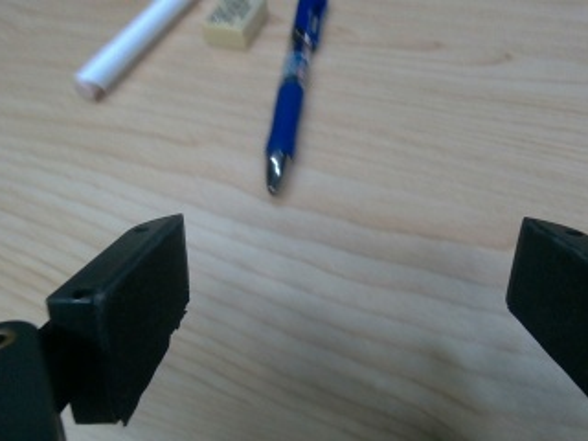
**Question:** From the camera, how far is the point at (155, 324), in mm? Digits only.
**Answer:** 80

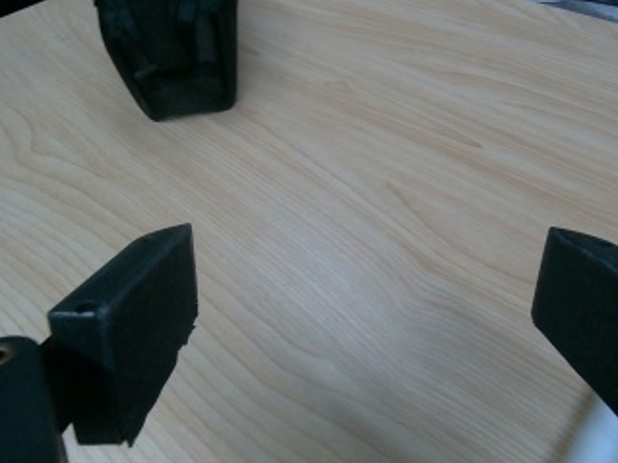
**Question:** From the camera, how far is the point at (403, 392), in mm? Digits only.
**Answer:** 158

